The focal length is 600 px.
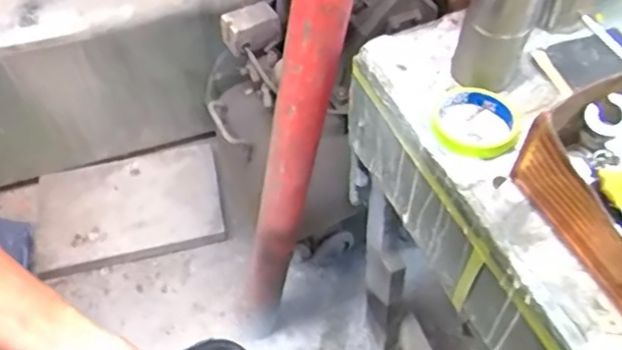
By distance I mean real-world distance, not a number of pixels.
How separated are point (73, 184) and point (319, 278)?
66.2 centimetres

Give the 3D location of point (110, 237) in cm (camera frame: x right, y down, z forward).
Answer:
(-46.5, 14.5, 139.2)

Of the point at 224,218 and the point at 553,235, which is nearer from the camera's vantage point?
the point at 553,235

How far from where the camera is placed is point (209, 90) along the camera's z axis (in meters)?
1.40

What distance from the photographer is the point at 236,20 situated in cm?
102.2

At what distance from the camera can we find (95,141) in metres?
1.48

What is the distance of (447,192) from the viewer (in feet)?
2.00

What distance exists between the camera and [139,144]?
1.53 meters

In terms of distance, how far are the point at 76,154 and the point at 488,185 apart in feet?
3.78

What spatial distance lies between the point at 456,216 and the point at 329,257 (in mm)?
773

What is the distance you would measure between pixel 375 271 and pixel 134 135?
78.1 centimetres

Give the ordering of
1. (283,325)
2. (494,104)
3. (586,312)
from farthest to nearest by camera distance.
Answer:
(283,325) → (494,104) → (586,312)

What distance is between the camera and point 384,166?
0.74m

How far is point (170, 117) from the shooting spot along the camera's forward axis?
1506mm

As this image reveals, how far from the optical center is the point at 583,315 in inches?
19.81

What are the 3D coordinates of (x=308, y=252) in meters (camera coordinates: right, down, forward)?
(-0.006, 0.177, 1.372)

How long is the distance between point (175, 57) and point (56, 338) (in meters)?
1.02

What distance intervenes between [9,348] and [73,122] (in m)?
1.03

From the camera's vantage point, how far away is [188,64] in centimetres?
138.4

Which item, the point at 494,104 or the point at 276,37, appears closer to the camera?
the point at 494,104

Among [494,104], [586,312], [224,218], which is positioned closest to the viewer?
[586,312]

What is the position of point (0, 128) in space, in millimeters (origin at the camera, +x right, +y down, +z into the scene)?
(-705, -106, 1363)
